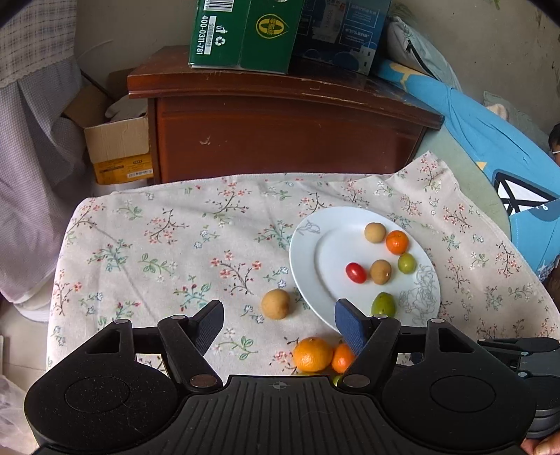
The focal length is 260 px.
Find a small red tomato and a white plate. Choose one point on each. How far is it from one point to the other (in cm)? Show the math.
Small red tomato: at (354, 271), depth ≈ 28.6 cm
White plate: at (329, 240), depth ≈ 32.5 cm
Difference in the image plane ≈ 4.1 cm
Depth difference = 32.5 - 28.6 = 3.9 cm
Distance = √(difference in the image plane² + depth difference²) = √(4.1² + 3.9²) = 5.7 cm
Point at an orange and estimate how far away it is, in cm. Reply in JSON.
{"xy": [312, 352], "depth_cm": 20.4}
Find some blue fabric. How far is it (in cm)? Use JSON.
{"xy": [494, 144], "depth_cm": 28.4}
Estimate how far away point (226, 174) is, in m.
0.36
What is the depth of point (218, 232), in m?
0.30
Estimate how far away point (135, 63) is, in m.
0.48
